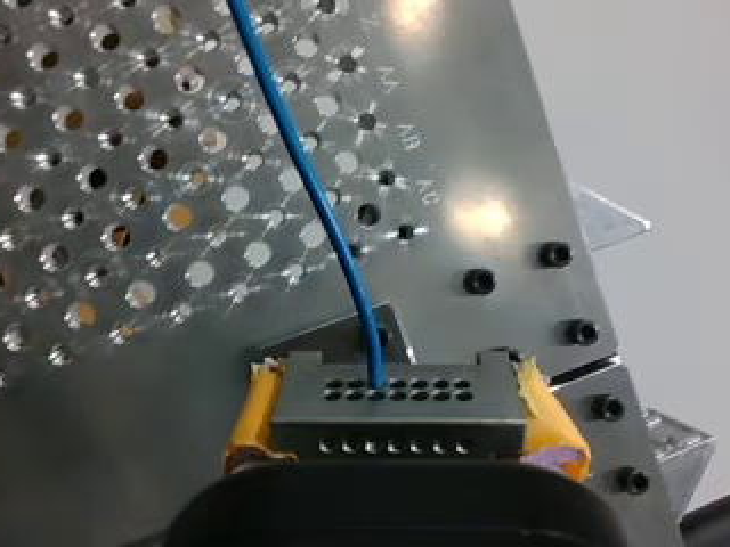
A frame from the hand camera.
How far from the camera would you say the spot at <706, 443> is? Answer in millimeters.
=> 273 mm
What depth does the camera see the spot at <607, 443> at? Answer in millimeters.
=> 250 mm
How far away does the spot at <678, 265> sit from the point where this was shot? Answer in millimeters.
=> 278 mm
